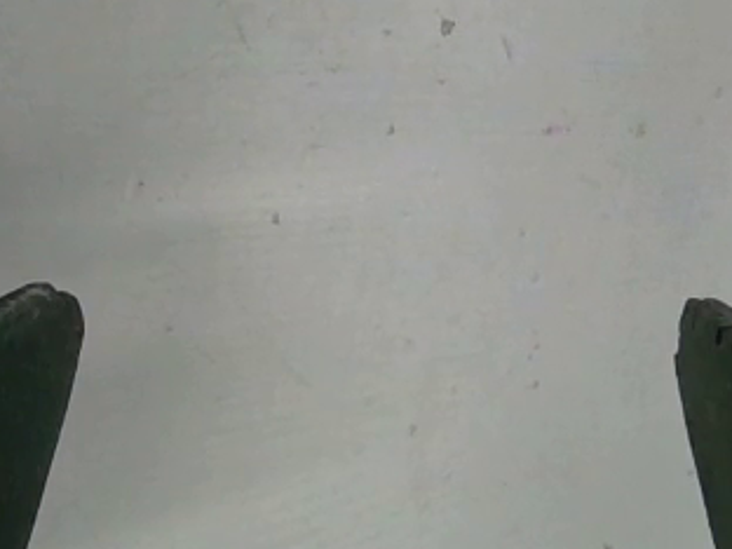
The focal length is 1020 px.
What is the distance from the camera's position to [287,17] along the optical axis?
0.233 meters

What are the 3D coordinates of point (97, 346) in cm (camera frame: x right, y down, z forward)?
(-5.9, 1.5, 22.8)

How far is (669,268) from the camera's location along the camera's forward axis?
356 millimetres

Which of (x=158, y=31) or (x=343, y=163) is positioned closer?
(x=158, y=31)

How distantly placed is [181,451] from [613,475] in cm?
18.1

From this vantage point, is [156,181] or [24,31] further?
[156,181]

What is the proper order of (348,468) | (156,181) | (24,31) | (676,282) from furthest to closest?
(676,282) → (348,468) → (156,181) → (24,31)

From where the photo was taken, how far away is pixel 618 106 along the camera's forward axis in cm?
31.6

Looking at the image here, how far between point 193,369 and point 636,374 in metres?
0.180

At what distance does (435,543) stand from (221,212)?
136 millimetres

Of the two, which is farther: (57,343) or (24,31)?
(24,31)

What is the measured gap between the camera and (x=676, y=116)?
33.6 cm

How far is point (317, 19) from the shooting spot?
0.784ft

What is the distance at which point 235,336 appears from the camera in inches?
9.83

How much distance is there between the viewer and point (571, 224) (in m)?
0.317

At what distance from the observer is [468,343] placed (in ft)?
0.989

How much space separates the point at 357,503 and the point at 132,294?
9.9 centimetres

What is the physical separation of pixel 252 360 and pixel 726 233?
0.204 m

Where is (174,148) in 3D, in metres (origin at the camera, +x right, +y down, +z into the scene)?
(-0.042, -0.028, 0.225)

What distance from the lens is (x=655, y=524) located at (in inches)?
15.51

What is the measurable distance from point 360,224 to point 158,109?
0.214 ft

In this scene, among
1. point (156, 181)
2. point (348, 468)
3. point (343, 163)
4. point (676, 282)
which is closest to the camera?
point (156, 181)

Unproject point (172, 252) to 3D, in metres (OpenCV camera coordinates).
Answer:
(-0.044, -0.005, 0.232)
